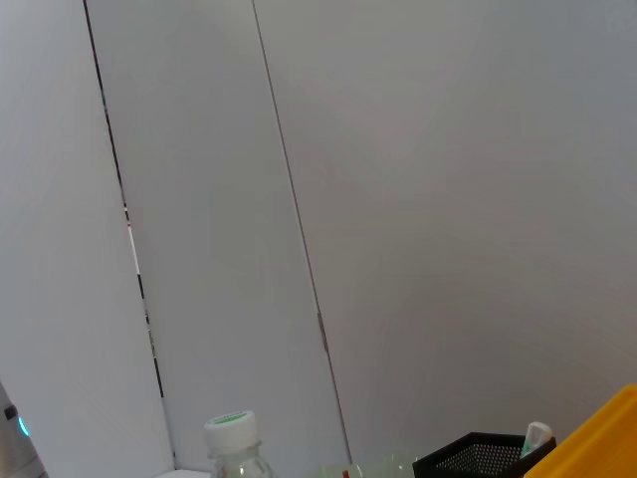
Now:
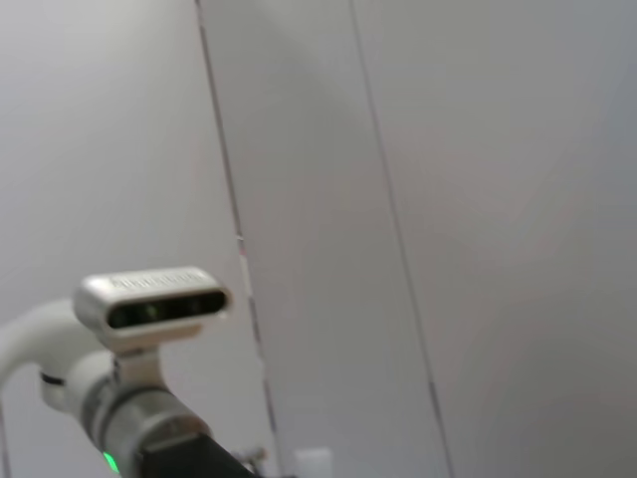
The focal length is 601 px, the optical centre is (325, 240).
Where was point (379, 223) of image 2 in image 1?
[274, 160]
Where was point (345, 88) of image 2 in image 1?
[235, 16]
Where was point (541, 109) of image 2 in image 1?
[434, 30]
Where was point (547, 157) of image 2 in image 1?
[440, 80]
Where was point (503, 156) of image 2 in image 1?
[397, 82]
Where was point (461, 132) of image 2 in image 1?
[355, 59]
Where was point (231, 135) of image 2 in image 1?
[112, 74]
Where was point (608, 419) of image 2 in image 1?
[497, 338]
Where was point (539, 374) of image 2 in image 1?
[433, 300]
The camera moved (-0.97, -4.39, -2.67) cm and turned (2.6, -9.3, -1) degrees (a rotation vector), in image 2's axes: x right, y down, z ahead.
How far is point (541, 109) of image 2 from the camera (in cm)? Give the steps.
In image 1: (434, 30)
Lens distortion: small
Corrected for the turn = (434, 30) rotated by (-2.6, 9.3, 1) degrees = (540, 54)
Parallax in y = 54 - 109 = -55 px
Pixels from centre = 54 - 240 = -186 px
Depth = (focal length * move down - pixels from centre * move ahead) / parallax = (601 * (-4.39) - (-186) * (-2.67)) / (-55) = (-2638.39 - 496.62) / (-55) = -3135.01 / (-55) = 57.0 cm
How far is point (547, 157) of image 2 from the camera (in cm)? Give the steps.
In image 1: (440, 80)
Lens distortion: small
Corrected for the turn = (440, 80) rotated by (-2.6, 9.3, 1) degrees = (546, 105)
Parallax in y = 105 - 157 = -52 px
Pixels from centre = 105 - 240 = -135 px
Depth = (focal length * move down - pixels from centre * move ahead) / parallax = (601 * (-4.39) - (-135) * (-2.67)) / (-52) = (-2638.39 - 360.45) / (-52) = -2998.84 / (-52) = 57.7 cm
